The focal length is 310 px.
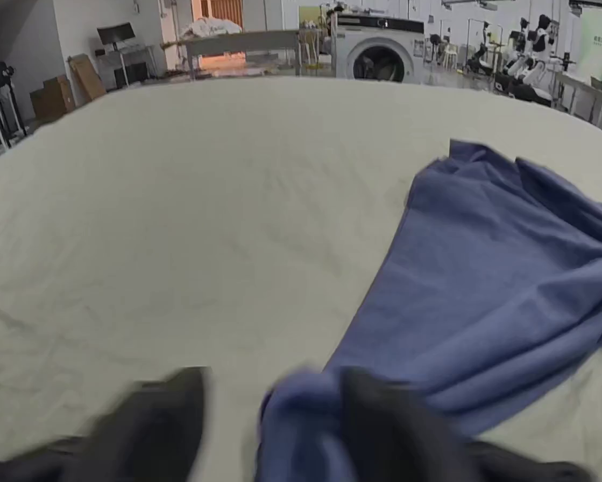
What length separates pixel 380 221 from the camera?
0.907ft

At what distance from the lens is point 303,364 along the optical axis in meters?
0.165

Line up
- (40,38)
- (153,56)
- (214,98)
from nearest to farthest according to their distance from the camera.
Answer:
(214,98) → (40,38) → (153,56)

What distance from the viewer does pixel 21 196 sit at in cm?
31.0

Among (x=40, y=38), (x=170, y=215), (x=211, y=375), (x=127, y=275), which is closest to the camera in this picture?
(x=211, y=375)

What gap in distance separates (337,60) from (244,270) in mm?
1968

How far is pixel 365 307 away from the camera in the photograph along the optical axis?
0.627 feet

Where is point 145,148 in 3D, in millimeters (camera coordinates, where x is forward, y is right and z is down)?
(420, -241, -145)

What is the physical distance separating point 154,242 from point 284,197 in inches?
5.27

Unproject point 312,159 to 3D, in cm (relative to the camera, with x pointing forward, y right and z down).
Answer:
(37.9, 1.6, -10.4)

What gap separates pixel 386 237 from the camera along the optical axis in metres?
0.259

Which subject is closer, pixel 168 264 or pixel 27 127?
pixel 168 264

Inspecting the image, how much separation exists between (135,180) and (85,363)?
9.94 inches

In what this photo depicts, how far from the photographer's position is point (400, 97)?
69.4 centimetres

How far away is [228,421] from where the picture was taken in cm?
13.5

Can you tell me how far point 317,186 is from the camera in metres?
0.322

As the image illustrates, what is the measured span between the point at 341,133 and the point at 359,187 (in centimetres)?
17.2

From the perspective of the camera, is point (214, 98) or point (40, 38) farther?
point (40, 38)

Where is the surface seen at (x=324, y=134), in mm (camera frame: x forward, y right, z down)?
(452, 38, -164)

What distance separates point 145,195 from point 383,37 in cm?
195.2

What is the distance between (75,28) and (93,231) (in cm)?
595.4

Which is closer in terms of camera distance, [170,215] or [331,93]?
[170,215]

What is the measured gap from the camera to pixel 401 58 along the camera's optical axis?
1718mm
